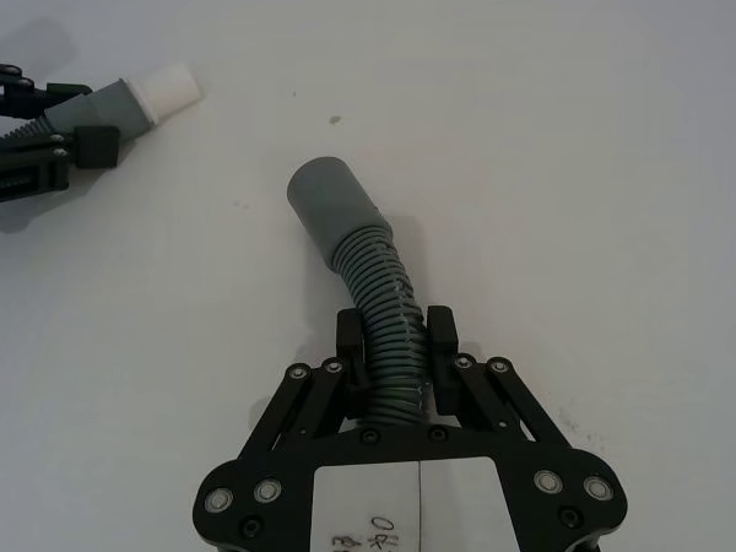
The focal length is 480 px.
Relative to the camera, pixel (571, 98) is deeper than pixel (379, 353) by 41 mm.
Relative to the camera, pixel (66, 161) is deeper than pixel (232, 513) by 84 mm.
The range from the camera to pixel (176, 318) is 173 mm.
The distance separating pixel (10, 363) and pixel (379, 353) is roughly 132 mm.
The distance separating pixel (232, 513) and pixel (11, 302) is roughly 139 mm.
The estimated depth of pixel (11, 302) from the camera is 183 mm.
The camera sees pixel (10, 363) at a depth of 172 mm.
